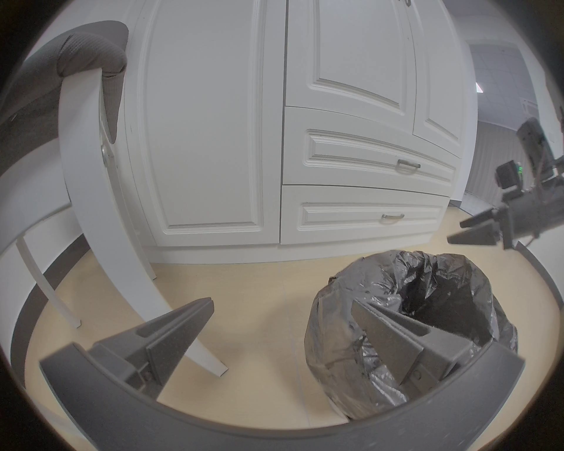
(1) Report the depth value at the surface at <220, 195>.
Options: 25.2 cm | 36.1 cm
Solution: 36.1 cm
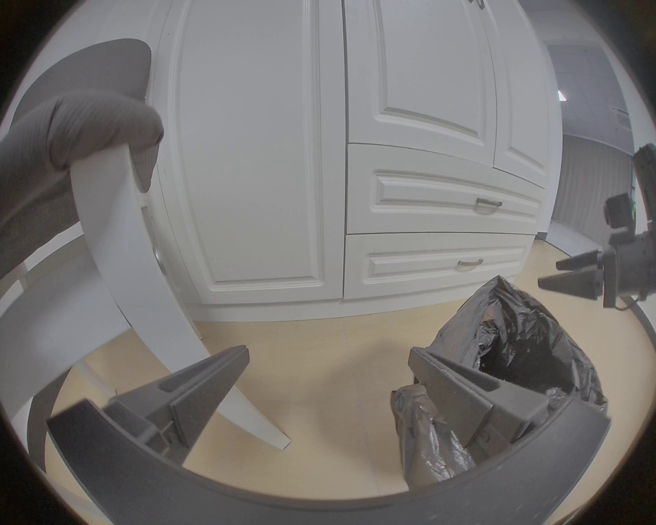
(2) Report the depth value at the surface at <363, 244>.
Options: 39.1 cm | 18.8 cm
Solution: 39.1 cm
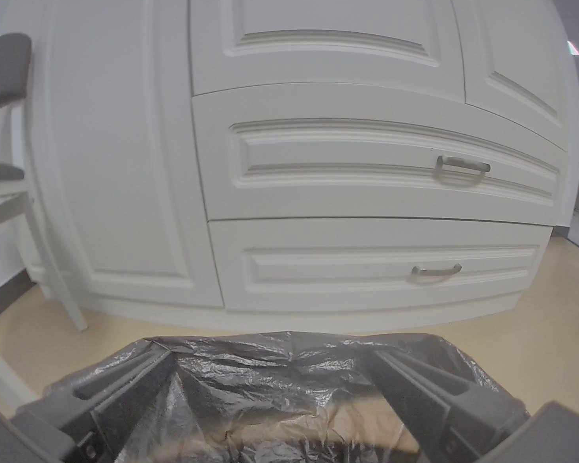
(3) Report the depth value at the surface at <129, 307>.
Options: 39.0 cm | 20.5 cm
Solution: 39.0 cm
